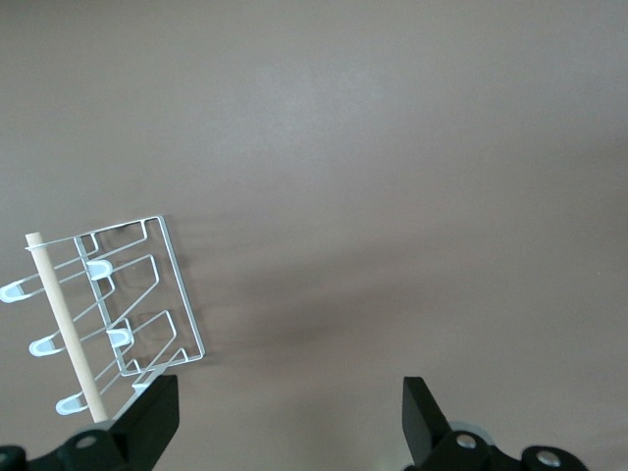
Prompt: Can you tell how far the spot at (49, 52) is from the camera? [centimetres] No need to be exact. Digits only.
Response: 52

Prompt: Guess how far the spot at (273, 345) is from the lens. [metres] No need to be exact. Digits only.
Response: 0.59

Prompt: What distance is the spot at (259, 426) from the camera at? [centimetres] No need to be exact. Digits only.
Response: 61

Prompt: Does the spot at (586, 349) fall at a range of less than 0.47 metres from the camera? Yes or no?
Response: No.

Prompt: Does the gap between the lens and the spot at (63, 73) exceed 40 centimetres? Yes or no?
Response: Yes.

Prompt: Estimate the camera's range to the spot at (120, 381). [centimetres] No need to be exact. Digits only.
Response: 59

